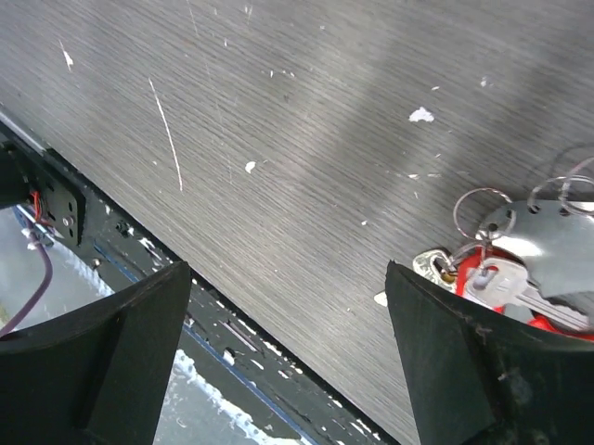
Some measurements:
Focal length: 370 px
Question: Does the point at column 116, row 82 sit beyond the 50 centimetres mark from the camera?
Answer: No

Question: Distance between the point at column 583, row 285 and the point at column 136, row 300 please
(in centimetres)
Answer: My estimate is 17.3 centimetres.

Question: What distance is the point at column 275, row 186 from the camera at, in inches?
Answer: It's about 8.8 inches away.

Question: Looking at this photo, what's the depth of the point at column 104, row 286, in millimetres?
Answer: Around 400 millimetres.

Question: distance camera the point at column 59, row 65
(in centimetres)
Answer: Around 29.5 centimetres.

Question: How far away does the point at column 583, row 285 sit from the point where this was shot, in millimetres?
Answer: 151 millimetres or so.

